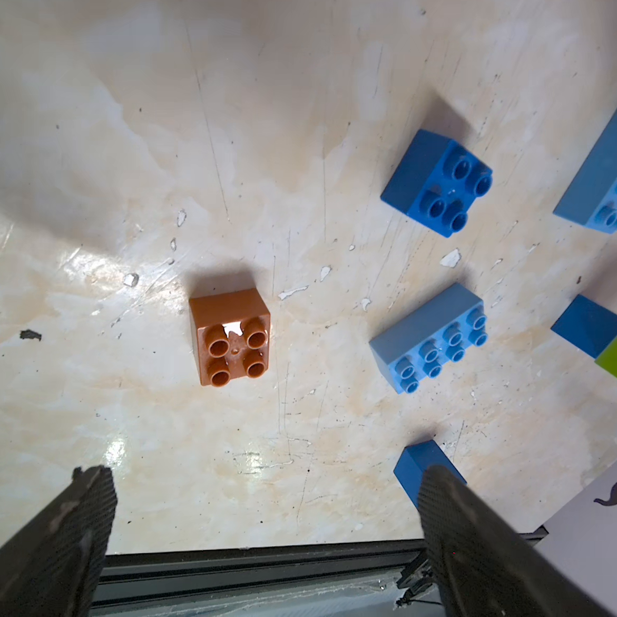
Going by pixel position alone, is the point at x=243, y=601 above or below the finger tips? In the shot, the point at x=243, y=601 is below the finger tips.
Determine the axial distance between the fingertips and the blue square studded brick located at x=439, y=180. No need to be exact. About 83 mm.
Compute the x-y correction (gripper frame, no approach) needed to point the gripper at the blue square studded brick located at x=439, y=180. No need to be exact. Move the gripper 71 mm right and 60 mm up.
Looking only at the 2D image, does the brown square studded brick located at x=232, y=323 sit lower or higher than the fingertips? The brown square studded brick located at x=232, y=323 is higher in the 2D image.
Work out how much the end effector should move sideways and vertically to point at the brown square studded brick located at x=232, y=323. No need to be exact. Move 12 mm left and 12 mm up.
